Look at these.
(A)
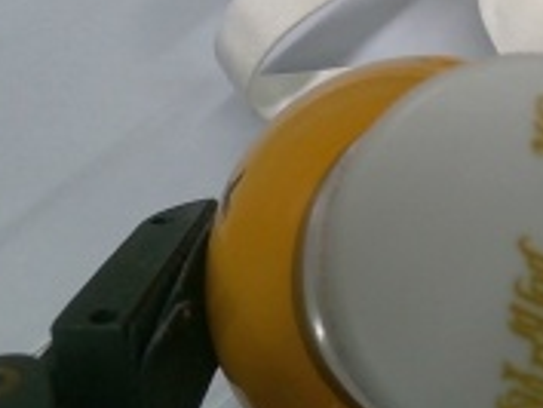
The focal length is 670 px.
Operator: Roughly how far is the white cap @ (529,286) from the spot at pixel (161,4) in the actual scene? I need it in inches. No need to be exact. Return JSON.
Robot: {"estimate_in": 11}
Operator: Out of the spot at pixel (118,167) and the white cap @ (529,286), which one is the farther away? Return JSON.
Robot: {"estimate": "spot at pixel (118,167)"}
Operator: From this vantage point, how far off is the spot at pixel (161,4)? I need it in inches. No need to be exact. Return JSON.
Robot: {"estimate_in": 12}
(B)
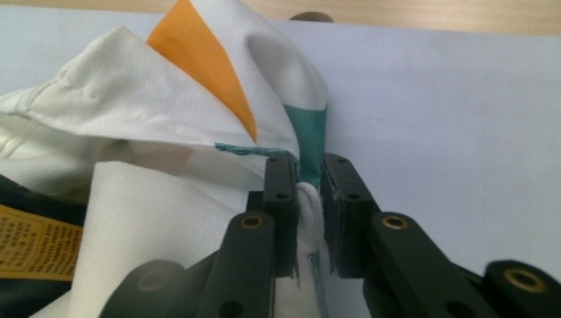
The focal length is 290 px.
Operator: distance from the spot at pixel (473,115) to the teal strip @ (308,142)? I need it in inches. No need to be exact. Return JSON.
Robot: {"estimate_in": 4}
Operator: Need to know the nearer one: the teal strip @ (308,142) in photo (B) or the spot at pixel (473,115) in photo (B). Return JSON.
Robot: {"estimate": "teal strip @ (308,142) in photo (B)"}
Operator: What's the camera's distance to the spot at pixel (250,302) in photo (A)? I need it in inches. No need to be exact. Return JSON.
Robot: {"estimate_in": 3}
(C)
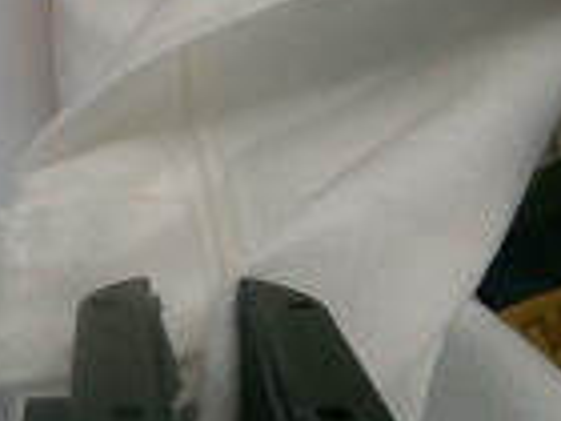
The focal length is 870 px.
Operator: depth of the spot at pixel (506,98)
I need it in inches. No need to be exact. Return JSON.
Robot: {"estimate_in": 5}
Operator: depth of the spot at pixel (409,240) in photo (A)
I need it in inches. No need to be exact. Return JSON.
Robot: {"estimate_in": 2}
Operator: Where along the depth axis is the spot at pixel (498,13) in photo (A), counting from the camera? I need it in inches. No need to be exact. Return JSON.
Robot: {"estimate_in": 10}
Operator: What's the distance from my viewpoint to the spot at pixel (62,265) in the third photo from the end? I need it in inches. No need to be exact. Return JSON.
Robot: {"estimate_in": 12}
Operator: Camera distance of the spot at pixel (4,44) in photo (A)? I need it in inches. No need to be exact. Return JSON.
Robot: {"estimate_in": 12}
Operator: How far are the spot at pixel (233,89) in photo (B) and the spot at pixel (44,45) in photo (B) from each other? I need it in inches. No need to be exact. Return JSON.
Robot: {"estimate_in": 12}
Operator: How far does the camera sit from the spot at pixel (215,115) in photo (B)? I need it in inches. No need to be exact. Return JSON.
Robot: {"estimate_in": 5}
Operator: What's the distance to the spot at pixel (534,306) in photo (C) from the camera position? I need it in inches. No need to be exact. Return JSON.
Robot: {"estimate_in": 6}
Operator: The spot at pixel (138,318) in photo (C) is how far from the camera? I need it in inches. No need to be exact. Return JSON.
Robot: {"estimate_in": 4}
